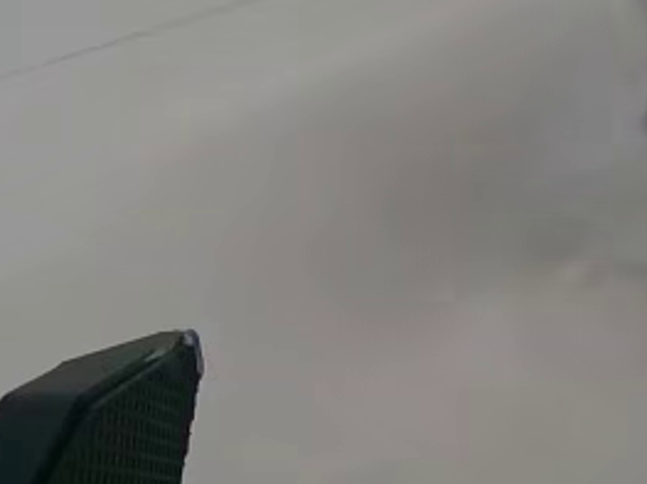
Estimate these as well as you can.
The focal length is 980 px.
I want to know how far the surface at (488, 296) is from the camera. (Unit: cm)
19.4 centimetres.
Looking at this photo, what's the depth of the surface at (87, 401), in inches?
3.1 inches.
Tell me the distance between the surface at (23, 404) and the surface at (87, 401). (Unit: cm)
0.5 centimetres.
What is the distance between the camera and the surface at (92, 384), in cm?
8.2 centimetres.
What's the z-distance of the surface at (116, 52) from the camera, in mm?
283 millimetres.
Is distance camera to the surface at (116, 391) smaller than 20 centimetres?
Yes.
